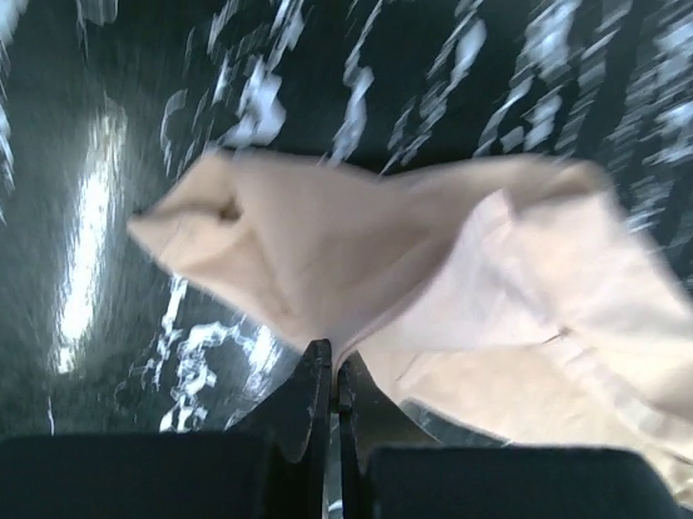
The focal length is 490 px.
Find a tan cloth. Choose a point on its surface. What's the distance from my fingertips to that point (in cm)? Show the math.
Where the fingertips would meet: at (337, 349), depth ≈ 14.9 cm
Tan cloth: at (496, 296), depth ≈ 29.9 cm
Ahead = object depth − fingertip depth = 29.9 − 14.9 = 15.0 cm
Right of the fingertips ≈ 9.6 cm
Down from the fingertips ≈ -1.3 cm
Total distance = √(ahead² + right² + down²) = √(15.0² + 9.6² + (-1.3)²) = 17.9 cm
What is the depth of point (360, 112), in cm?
28.8
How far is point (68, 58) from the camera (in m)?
0.240
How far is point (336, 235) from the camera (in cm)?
28.6
